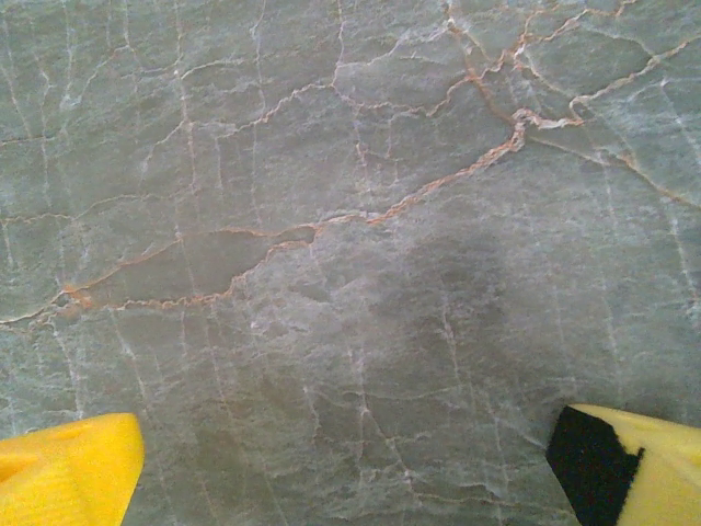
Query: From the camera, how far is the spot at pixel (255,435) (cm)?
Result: Around 10.6 cm.
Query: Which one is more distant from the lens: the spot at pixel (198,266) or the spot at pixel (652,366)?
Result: It's the spot at pixel (198,266).
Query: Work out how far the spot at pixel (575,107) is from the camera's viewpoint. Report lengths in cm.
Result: The camera is 9.5 cm from the spot at pixel (575,107).
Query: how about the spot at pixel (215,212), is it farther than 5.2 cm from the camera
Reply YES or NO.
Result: YES.
